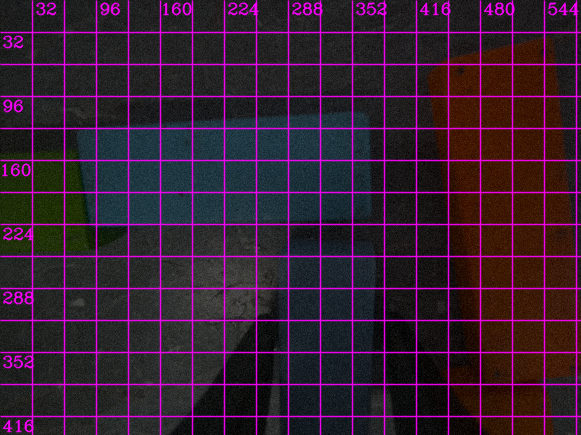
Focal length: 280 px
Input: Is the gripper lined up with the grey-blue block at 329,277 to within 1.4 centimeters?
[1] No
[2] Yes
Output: 1
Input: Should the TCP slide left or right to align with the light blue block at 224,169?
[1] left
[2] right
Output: 1
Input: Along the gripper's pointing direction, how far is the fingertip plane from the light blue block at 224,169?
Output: 1.3 centimeters
